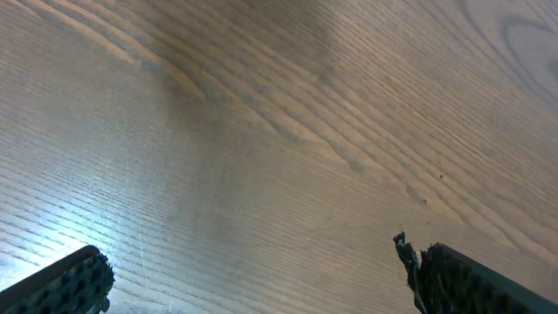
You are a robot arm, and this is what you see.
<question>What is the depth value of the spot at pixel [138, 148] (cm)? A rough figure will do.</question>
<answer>Roughly 27 cm.</answer>
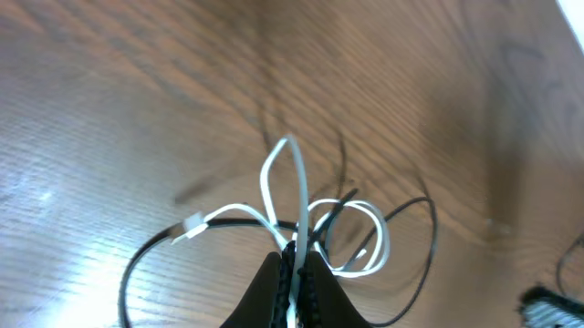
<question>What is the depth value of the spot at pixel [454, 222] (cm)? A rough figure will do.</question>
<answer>Roughly 42 cm.</answer>
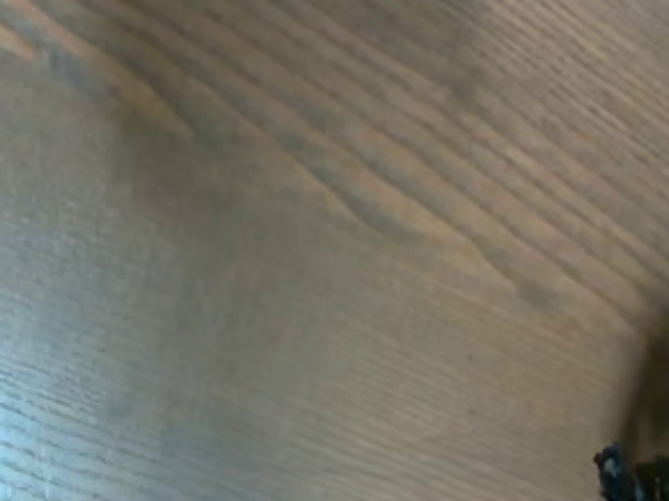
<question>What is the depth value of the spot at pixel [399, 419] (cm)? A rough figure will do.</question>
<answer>Roughly 32 cm.</answer>
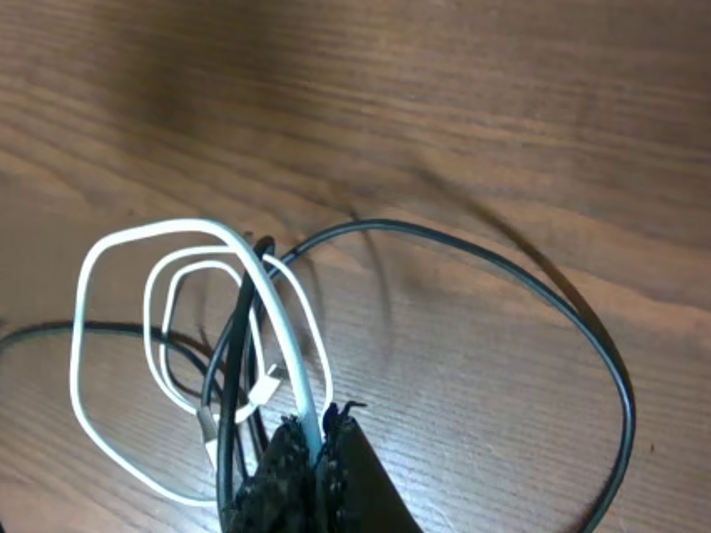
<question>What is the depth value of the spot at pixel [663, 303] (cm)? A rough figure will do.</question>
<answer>Roughly 25 cm.</answer>
